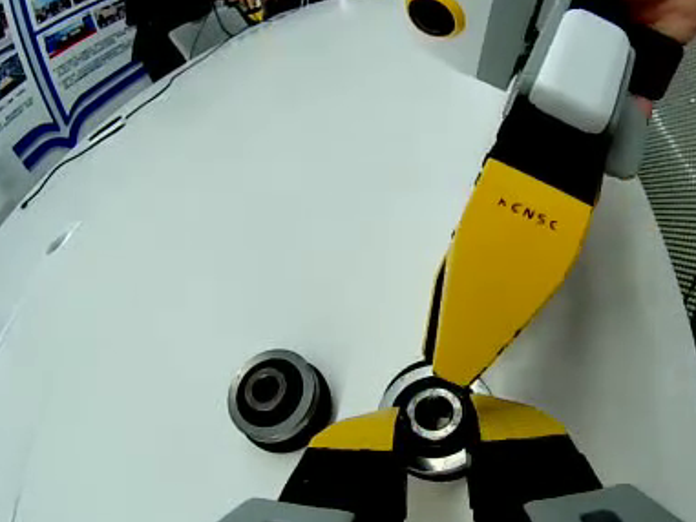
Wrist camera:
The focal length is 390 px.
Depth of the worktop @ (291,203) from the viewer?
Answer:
28.0 centimeters
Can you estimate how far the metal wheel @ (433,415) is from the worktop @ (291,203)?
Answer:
19.4 centimeters
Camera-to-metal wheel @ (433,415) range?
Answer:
12.7 centimeters
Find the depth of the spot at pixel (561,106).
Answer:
7.7 centimeters
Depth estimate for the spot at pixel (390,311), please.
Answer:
18.6 centimeters
